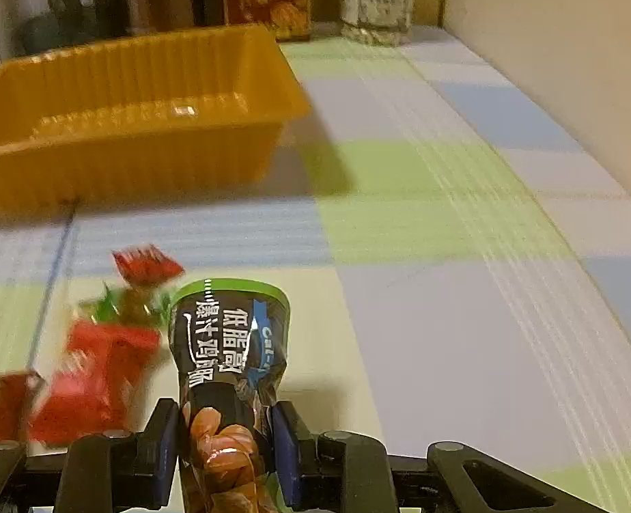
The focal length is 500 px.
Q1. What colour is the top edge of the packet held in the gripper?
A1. Bright green

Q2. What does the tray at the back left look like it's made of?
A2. It looks like it's made of thin, ribbed plastic.

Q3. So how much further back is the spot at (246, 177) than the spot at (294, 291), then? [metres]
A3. Roughly 0.07 m.

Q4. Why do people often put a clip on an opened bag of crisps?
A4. To keep them fresh and crunchy

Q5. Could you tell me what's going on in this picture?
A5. A black gripper is holding a dark snack packet with Chinese writing over a checked tablecloth, with small wrapped items and an orange-yellow tray nearby.

